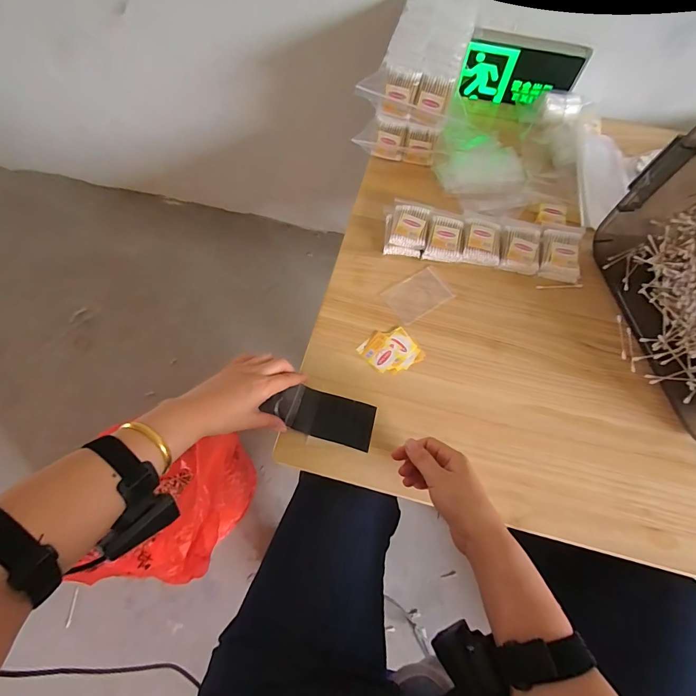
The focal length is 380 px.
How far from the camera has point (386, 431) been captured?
513 millimetres

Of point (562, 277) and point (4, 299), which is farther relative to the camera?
point (4, 299)

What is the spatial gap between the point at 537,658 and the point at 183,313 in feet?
3.682

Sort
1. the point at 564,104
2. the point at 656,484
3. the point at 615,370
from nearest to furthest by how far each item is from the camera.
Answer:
the point at 656,484 < the point at 615,370 < the point at 564,104

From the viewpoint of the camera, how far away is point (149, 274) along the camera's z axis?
1190mm

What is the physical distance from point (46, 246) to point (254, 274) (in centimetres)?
69.9

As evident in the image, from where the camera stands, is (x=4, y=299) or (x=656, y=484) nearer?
(x=656, y=484)

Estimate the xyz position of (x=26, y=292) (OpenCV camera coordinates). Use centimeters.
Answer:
(-96.7, -16.6, 114.2)

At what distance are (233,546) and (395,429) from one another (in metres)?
0.639

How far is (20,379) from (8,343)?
107mm

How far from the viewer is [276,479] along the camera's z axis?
97.1 centimetres

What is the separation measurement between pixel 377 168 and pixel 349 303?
0.270 metres

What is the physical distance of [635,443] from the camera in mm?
491

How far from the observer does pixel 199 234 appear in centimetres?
123.1

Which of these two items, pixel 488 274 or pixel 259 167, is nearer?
pixel 488 274

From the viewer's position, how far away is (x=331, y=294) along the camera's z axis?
598 millimetres

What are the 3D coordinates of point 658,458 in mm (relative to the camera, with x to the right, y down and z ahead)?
(392, 140, 481)

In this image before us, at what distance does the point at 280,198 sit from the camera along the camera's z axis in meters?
1.376

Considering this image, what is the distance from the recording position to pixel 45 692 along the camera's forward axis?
0.739 meters

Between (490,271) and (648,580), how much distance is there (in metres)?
0.465

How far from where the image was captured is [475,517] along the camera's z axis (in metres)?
0.348

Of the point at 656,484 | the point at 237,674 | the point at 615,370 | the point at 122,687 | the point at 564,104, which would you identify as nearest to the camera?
the point at 237,674

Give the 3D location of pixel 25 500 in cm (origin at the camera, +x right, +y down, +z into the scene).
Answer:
(-23.7, 11.2, 28.0)
